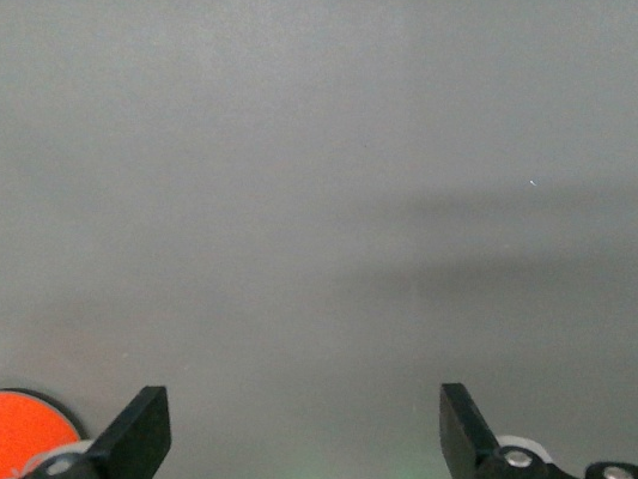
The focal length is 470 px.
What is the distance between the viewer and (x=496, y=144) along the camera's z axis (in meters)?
0.500

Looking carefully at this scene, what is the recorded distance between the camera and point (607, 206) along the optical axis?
1.675ft

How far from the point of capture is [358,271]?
0.556 metres

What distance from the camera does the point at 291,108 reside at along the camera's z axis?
505 millimetres

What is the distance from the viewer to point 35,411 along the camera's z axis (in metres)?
0.616

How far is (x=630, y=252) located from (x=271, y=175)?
1.397 ft

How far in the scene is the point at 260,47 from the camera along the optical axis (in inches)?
19.22

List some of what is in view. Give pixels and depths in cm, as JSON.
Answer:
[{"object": "orange can", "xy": [8, 425], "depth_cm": 60.2}]

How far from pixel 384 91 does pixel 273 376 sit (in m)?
0.379

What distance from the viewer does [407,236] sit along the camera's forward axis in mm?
539

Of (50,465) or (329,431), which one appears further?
(329,431)

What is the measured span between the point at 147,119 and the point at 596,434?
0.686 metres

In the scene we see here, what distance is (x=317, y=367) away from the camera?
0.600 meters

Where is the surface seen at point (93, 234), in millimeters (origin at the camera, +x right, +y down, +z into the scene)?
(-271, -7, 567)

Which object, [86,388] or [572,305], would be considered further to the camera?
[86,388]

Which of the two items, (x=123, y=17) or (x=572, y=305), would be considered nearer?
(x=123, y=17)

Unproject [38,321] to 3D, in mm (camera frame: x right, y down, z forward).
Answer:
(-362, 106, 610)

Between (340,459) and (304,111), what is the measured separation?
1.526ft
